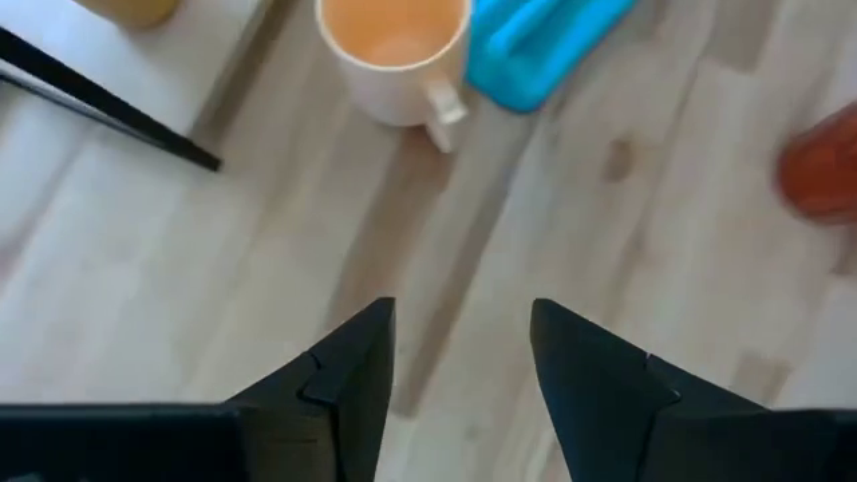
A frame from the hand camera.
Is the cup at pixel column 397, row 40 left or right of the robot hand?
Left.
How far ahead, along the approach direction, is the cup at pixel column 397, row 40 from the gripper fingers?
246mm.
